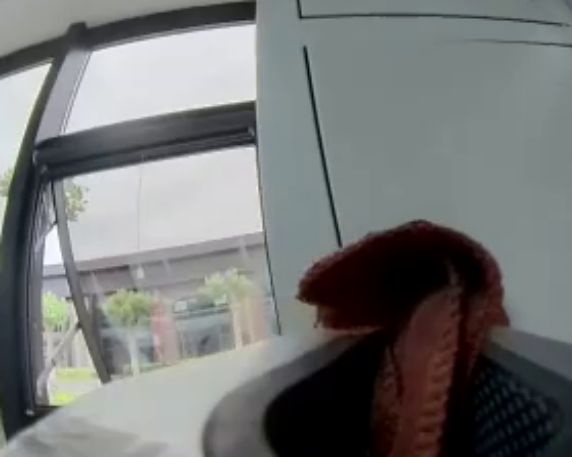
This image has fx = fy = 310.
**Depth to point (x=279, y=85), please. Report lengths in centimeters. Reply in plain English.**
Depth: 16.8 centimeters.

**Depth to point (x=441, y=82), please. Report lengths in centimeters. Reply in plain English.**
Depth: 15.9 centimeters.

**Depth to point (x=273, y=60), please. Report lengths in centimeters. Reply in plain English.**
Depth: 17.5 centimeters.

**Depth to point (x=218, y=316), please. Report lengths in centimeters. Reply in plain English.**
Depth: 109.8 centimeters.

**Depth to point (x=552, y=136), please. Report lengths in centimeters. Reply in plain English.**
Depth: 13.9 centimeters.

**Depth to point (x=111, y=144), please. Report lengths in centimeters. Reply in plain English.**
Depth: 101.0 centimeters.

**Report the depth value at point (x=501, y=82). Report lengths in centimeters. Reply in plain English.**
15.4 centimeters or so.

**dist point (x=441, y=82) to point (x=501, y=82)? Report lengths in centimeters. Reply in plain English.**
I get 4.6 centimeters.

